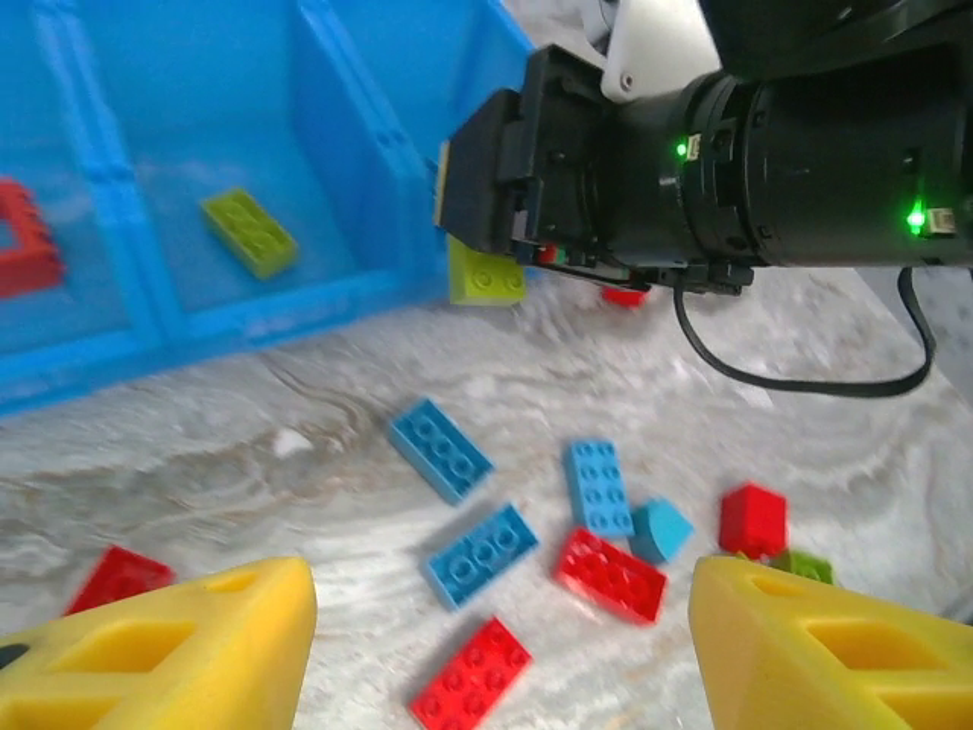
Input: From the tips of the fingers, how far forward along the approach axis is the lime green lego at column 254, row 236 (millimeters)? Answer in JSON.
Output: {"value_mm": 330}
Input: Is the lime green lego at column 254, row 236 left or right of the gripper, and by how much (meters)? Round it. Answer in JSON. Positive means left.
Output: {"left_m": 0.17}
